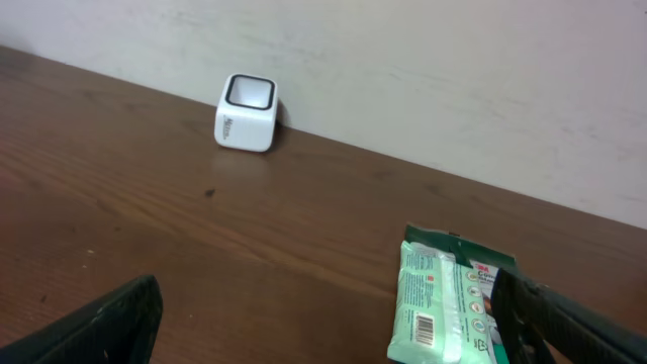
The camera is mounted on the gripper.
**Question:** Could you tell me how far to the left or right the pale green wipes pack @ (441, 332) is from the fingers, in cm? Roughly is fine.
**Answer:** right by 10

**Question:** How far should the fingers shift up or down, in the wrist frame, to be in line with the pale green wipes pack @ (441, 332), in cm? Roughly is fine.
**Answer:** down by 15

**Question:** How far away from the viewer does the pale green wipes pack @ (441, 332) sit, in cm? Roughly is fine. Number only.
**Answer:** 26

